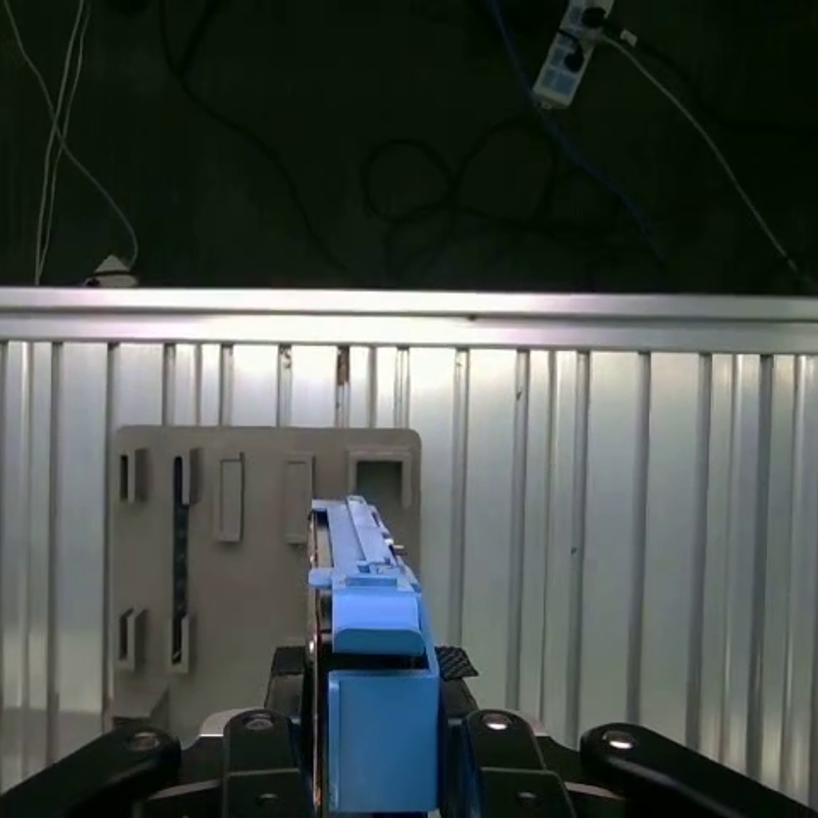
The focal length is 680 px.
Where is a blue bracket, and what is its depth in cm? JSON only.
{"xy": [384, 677], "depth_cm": 12.8}
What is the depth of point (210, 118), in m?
1.31
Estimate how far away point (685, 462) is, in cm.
44.7
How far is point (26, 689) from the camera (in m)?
0.48
